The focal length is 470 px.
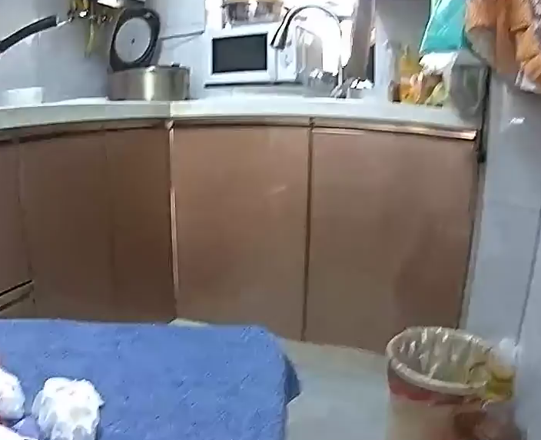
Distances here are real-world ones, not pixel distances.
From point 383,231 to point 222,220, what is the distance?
481 millimetres

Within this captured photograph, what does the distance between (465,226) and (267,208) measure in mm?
561

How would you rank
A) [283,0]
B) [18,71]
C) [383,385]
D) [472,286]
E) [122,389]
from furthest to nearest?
[283,0], [18,71], [383,385], [472,286], [122,389]

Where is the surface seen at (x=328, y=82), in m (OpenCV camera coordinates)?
(0.215, -0.520, 1.723)

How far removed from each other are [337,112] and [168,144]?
1.751ft

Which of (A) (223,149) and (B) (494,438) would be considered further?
(A) (223,149)

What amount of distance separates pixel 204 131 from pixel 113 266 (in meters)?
0.480

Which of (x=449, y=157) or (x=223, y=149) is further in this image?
(x=223, y=149)

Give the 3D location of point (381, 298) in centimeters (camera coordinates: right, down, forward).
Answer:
(31.7, 21.8, 131.1)

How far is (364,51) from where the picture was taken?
1.724 m

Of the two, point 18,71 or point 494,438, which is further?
point 18,71

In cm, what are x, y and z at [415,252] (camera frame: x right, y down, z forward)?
(39.5, 8.0, 125.2)

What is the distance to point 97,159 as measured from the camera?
3.757ft

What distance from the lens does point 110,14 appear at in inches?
68.93

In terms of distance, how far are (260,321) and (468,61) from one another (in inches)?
38.35

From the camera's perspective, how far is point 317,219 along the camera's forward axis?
1332 millimetres

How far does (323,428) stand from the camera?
3.681 ft

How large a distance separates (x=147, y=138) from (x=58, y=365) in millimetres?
926

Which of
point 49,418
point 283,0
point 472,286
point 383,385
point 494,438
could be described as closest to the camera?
point 49,418

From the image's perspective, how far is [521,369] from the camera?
2.979 ft

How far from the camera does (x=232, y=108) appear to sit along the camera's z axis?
1.358 meters

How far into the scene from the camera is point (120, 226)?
1254 millimetres

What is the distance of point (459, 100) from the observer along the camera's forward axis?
103.6 cm
